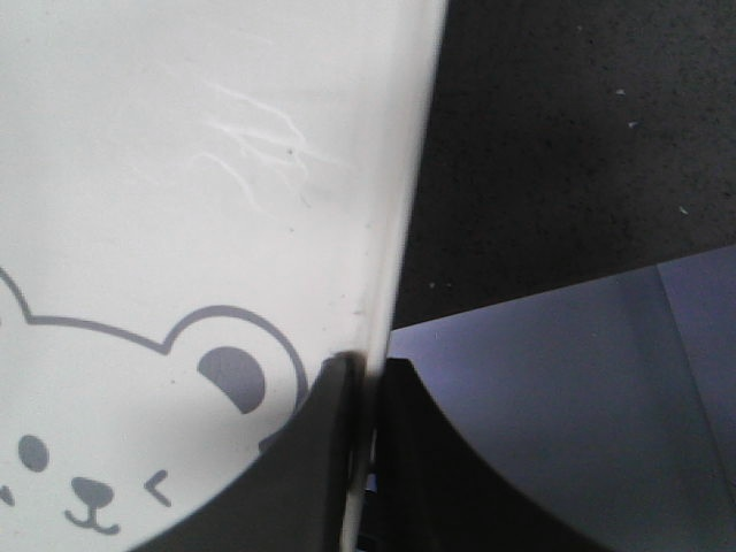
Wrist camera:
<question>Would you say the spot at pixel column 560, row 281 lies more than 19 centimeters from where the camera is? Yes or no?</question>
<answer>Yes</answer>
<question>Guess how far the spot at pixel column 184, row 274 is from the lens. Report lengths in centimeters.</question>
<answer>13.5 centimeters or so.</answer>
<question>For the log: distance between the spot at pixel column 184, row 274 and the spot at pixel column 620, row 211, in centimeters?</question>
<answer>~22.0 centimeters</answer>
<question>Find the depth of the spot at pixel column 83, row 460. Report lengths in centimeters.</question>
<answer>14.6 centimeters.</answer>
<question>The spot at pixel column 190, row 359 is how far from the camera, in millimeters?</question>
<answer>The spot at pixel column 190, row 359 sits about 136 millimeters away.</answer>
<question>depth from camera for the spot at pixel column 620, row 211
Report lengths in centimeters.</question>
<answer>Estimated at 27.7 centimeters.</answer>
